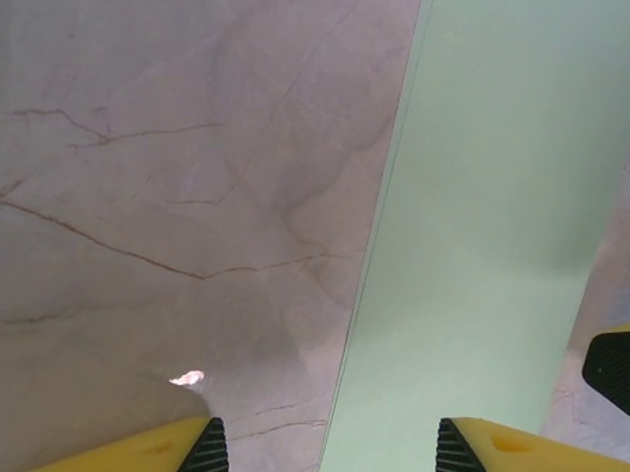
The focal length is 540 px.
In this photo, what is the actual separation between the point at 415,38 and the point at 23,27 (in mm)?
65

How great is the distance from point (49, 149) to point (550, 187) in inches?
4.81

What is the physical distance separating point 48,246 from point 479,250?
95mm

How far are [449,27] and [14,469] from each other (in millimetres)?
103

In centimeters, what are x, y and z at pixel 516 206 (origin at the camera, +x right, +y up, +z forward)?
(5.1, 0.7, 13.4)

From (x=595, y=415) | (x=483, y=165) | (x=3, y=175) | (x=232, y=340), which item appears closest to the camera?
(x=3, y=175)

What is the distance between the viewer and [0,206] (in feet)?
0.212

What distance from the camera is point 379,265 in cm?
10.9

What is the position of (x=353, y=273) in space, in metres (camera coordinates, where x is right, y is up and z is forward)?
(0.008, -0.007, 0.105)

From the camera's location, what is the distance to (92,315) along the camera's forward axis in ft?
0.247

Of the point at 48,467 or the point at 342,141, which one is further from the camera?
the point at 342,141

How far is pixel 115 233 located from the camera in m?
0.074

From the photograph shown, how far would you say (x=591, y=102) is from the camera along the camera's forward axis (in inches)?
5.64

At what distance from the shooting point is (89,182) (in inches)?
2.76

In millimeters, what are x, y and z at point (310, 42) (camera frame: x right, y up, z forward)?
(-1, 30, 85)

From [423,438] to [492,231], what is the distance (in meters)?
0.056

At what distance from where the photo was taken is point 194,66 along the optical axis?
75 mm

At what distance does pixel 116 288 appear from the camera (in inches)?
3.00

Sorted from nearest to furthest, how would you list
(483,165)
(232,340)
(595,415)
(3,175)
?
(3,175), (232,340), (483,165), (595,415)

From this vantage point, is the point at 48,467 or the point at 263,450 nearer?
the point at 48,467

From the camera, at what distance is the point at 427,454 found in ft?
0.461

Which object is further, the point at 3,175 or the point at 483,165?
the point at 483,165

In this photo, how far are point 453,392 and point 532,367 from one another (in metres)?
0.041
